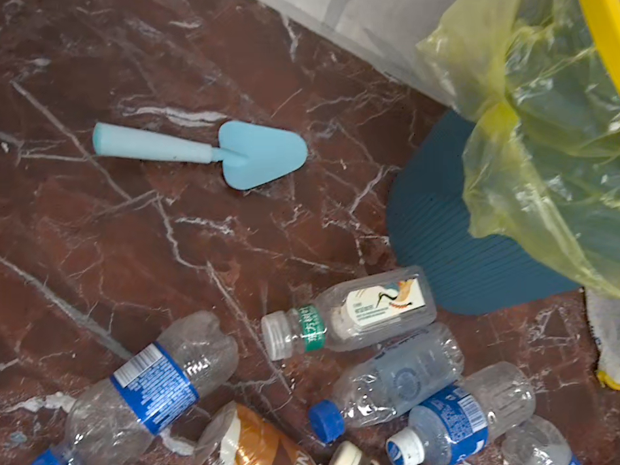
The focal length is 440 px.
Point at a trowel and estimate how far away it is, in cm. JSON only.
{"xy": [257, 154], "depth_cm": 45.7}
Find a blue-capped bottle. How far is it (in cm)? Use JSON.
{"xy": [131, 405], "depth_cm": 31.3}
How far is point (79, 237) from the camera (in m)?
0.384
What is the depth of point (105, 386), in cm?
31.9
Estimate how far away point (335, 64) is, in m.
0.554
